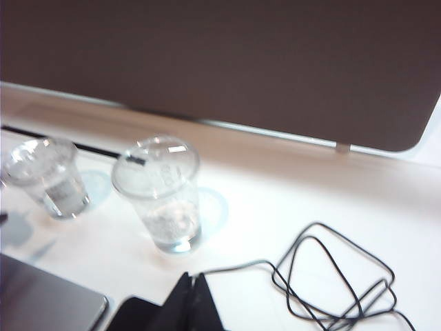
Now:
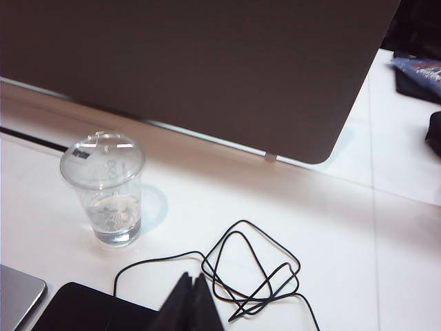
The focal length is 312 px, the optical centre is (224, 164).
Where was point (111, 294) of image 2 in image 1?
hidden
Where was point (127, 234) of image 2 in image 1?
[187, 243]
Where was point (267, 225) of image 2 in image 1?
[346, 228]
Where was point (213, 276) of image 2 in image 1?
[286, 289]
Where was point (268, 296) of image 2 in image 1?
[356, 314]
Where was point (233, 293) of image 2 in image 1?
[312, 310]
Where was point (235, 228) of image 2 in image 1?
[308, 233]
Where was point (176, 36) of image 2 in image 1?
[225, 21]
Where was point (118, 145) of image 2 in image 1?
[170, 149]
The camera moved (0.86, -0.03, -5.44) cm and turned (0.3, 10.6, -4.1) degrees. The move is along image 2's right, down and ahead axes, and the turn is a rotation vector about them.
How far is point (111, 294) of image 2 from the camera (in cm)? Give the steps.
Match in image 1: hidden, so can't triangulate
Depth by eye ≈ 40.7 cm
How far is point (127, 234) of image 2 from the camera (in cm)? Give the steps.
Match in image 1: (187, 243)
Lens distortion: small
Without the rotation = (187, 243) rotated by (-0.3, -10.6, 4.1) degrees = (120, 243)
Disparity in y = 243 − 234 = 9 px, too small to triangulate
Depth by eye ≈ 44.0 cm
